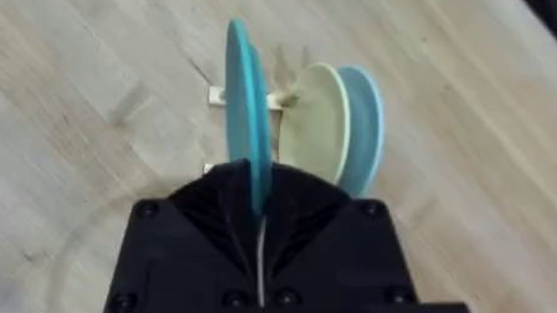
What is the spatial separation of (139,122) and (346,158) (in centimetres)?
18.2

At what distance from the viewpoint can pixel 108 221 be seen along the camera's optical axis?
378mm

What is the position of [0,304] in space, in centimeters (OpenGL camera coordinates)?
(-22.2, -11.8, -35.5)

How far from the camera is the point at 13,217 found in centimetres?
36.0

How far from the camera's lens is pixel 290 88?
1.317ft

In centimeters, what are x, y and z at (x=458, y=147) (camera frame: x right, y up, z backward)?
(18.0, 1.0, -46.6)

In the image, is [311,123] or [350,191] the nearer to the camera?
[350,191]

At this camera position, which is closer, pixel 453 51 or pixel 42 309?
pixel 42 309

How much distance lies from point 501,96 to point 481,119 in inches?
1.41

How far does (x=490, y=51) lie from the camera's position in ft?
1.582

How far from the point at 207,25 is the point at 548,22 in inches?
61.52

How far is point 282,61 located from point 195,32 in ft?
0.276

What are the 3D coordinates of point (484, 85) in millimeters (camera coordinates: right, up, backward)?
(212, 74, -478)

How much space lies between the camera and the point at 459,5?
47.6 cm

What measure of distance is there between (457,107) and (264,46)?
0.206 metres

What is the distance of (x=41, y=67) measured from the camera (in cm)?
37.0

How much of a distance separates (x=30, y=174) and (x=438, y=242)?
0.377 meters

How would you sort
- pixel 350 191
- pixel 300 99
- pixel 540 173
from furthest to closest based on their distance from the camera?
pixel 540 173 → pixel 300 99 → pixel 350 191

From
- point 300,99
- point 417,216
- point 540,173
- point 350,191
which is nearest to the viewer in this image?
point 350,191

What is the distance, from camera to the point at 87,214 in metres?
0.374

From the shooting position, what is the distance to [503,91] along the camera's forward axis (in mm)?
483

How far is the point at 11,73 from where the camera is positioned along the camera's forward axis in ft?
1.194

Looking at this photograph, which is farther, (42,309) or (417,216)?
(417,216)
